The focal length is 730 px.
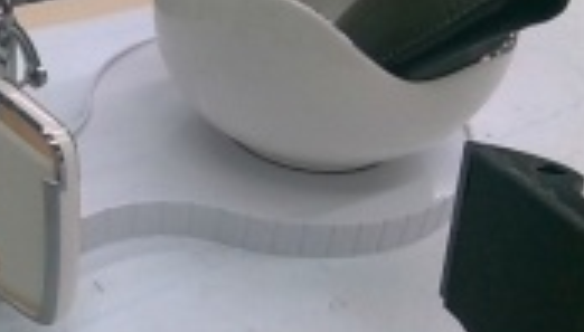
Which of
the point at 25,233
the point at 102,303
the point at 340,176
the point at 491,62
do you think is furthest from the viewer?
the point at 340,176

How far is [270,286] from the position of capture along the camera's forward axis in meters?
0.255

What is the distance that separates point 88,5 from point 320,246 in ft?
0.905

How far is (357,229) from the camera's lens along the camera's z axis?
274 millimetres

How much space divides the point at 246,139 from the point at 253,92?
25 mm

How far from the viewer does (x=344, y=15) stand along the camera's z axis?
1.112 feet

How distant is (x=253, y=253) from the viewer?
0.876 feet

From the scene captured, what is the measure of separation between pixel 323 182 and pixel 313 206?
1.6 cm

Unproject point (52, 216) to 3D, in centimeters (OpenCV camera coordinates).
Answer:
(-5.9, 1.2, 17.2)

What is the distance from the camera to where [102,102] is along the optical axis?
314mm

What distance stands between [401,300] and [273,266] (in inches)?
1.74

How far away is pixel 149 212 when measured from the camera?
0.260 meters

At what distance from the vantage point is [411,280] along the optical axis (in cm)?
27.3

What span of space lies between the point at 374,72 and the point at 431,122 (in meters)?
0.036

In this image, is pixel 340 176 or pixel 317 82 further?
pixel 340 176

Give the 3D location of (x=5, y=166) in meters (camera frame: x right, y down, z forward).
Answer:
(-0.073, 0.000, 0.176)

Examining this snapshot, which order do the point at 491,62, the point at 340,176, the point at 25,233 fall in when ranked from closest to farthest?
the point at 25,233
the point at 491,62
the point at 340,176

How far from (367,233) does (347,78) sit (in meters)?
0.064

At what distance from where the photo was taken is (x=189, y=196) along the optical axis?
0.266m

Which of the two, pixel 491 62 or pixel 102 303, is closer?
pixel 102 303

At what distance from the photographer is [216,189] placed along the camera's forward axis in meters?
0.272

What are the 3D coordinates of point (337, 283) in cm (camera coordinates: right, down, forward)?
(1.4, 4.1, 26.3)
